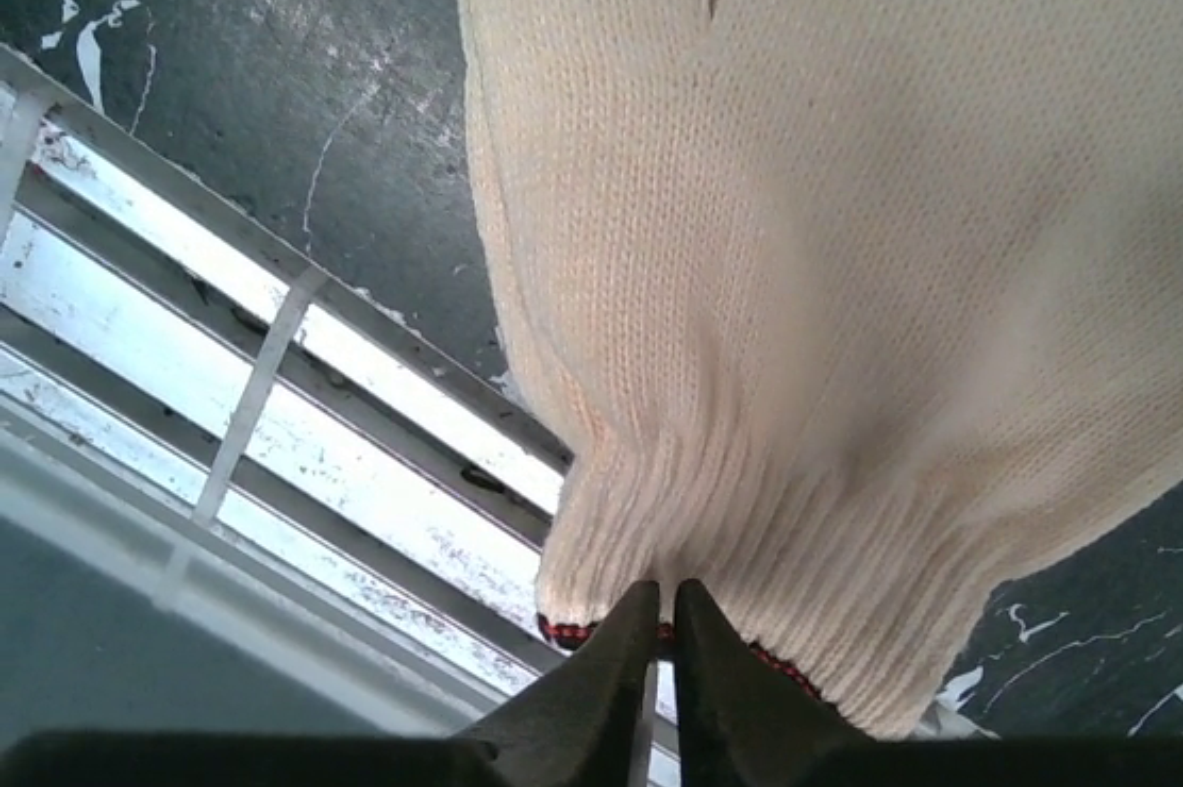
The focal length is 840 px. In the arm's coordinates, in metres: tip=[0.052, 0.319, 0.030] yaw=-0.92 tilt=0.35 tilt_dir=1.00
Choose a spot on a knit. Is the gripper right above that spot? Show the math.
Knit: pixel (896, 273)
Where the gripper would land: (681, 540)
Error right in the image ~ 0.031 m
Error up in the image ~ 0.061 m
Image right, in the arm's axes = (cos(yaw), sin(yaw)) = (cos(-0.92), sin(-0.92)) = (0.606, -0.796)
Image up, in the arm's axes = (-sin(yaw), cos(yaw)) = (0.796, 0.606)
Move = error right * image right + error up * image up = 0.031 * (0.606, -0.796) + 0.061 * (0.796, 0.606) = (0.067, 0.012) m
Target = tip + move = (0.052, 0.319) + (0.067, 0.012) = (0.119, 0.331) m
Length of the move = sqrt(0.067**2 + 0.012**2) = 0.068 m
Lined up (within 0.02 m)? 0.068 >= 0.02, so no
